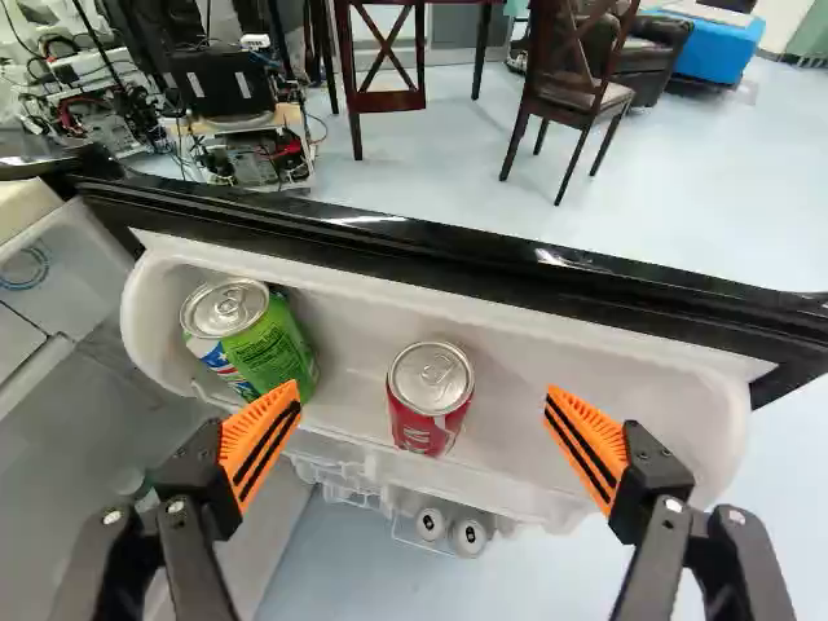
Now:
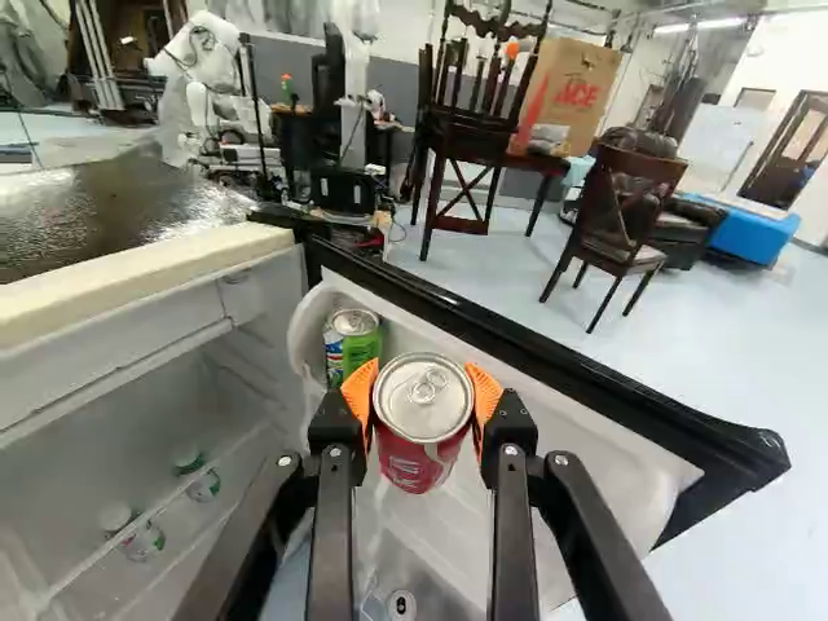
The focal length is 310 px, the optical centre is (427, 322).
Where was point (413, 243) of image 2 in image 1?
[341, 140]
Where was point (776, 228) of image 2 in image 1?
[742, 37]
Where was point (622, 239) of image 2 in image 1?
[585, 80]
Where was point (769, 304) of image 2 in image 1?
[735, 130]
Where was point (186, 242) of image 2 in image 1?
out of view
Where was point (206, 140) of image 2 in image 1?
[28, 62]
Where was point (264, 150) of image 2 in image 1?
[107, 54]
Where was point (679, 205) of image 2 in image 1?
[640, 23]
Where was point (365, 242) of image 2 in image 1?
[279, 152]
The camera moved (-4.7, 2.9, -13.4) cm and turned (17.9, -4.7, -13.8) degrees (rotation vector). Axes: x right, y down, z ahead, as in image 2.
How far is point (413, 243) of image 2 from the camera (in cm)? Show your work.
Same point in image 1: (341, 140)
Lens distortion: small
Without the rotation = (341, 140) rotated by (-17.9, 4.7, 13.8) degrees = (405, 244)
Disparity in x = 405 - 413 = -8 px, too small to triangulate
Depth ~ 241.9 cm
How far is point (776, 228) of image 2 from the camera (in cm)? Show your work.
Same point in image 1: (742, 37)
Lens distortion: too large to triangulate
Depth ~ 279.8 cm
